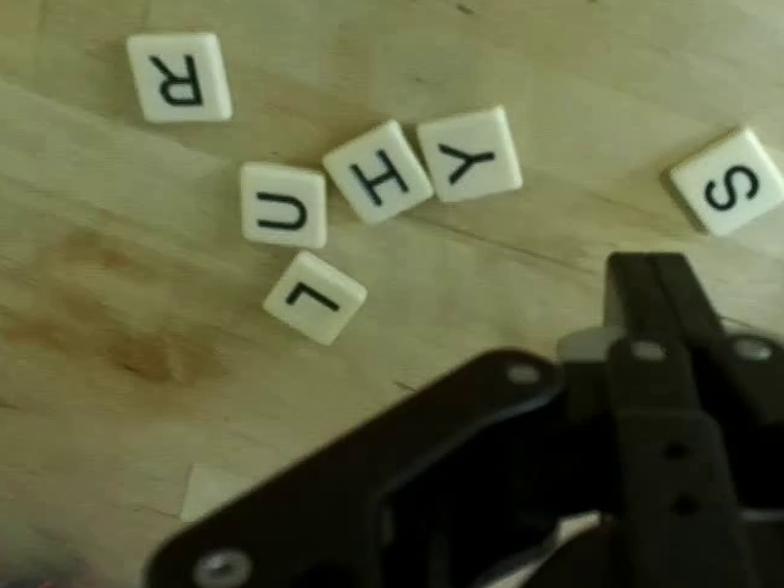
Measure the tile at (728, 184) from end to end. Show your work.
Real span ≈ 1.9 cm
Edges: (689, 207), (771, 161)
Span in pixels = √((771 − 689)² + (207 − 161)²) = 94 px
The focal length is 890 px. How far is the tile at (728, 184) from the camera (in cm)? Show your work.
Distance from the camera = focal length × real span / span in pixels = 890 × 1.9 / 94 = 18.0 cm
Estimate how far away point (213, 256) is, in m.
0.213
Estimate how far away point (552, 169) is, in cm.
19.4
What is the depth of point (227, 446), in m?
0.242
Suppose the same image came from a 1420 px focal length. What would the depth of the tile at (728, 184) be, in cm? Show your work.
Distance from the camera = focal length × real span / span in pixels = 1420 × 1.9 / 94 = 28.7 cm
